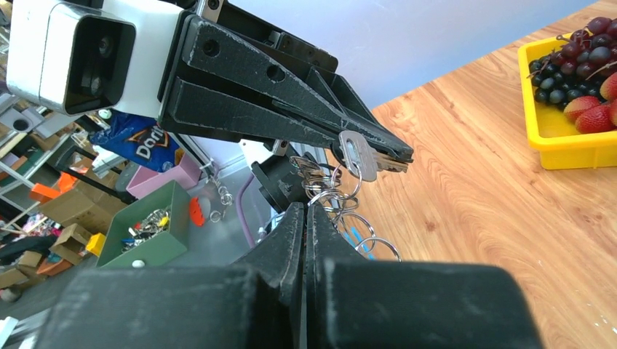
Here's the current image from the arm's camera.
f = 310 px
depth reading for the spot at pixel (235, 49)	14.4 cm.
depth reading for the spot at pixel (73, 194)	241.9 cm.
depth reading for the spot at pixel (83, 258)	256.3 cm.
